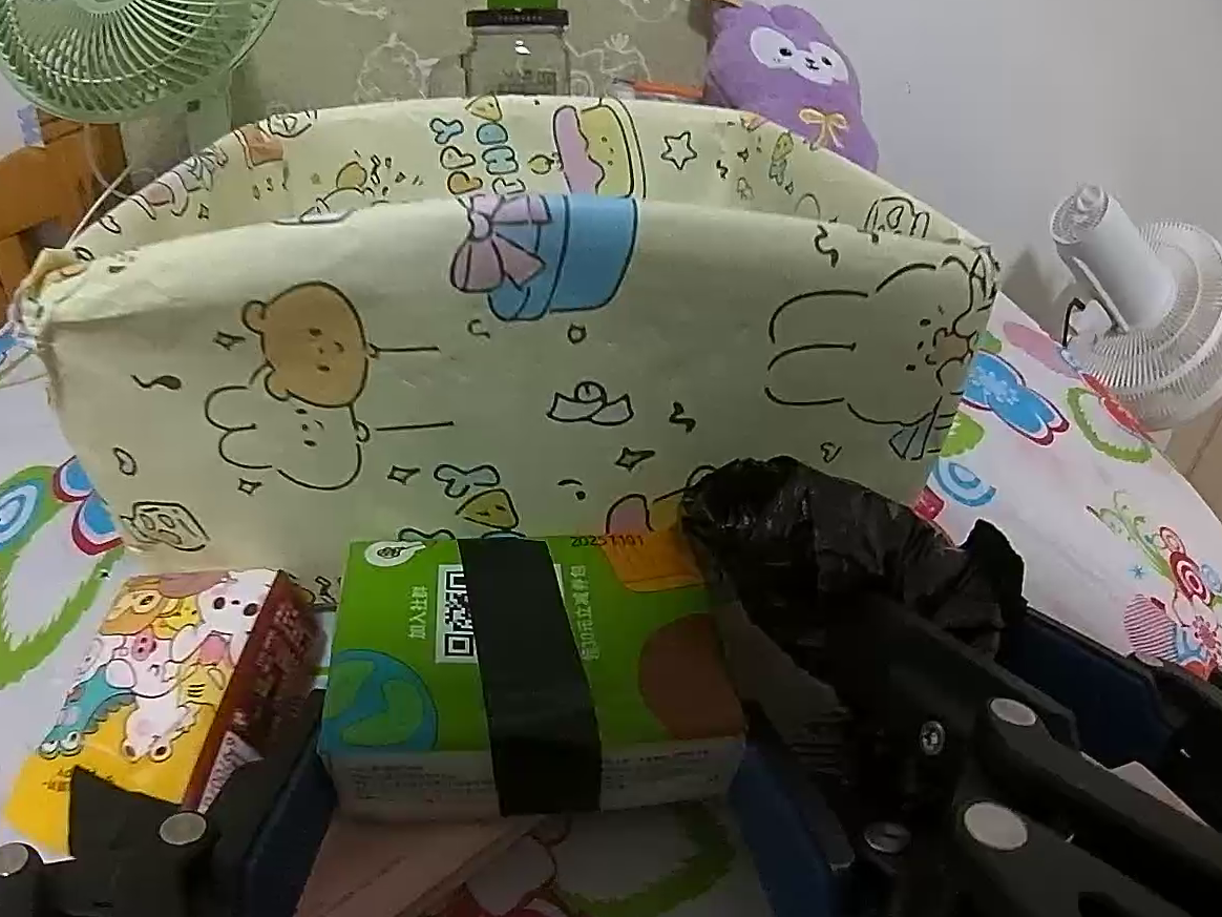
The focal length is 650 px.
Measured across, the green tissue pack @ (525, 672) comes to 0.069 m.
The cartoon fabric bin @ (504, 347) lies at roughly 0.104 m from the camera.
